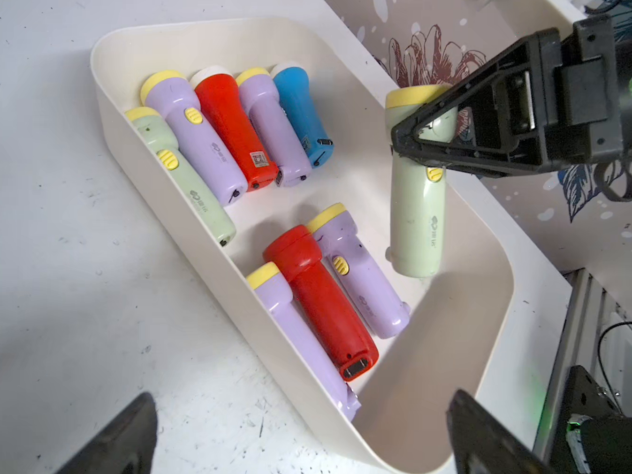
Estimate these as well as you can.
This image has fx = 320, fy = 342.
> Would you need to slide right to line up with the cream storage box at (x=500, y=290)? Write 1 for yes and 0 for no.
1
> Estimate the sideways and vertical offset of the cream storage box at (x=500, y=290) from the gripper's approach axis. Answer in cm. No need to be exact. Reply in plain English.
Shift 20 cm to the right and 11 cm down.
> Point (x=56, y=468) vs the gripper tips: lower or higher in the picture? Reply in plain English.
In the picture, point (x=56, y=468) appears lower than the gripper tips.
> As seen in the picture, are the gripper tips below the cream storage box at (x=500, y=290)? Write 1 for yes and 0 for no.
1.
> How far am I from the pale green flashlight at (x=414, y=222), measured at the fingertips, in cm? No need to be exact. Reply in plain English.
15 cm, roughly.
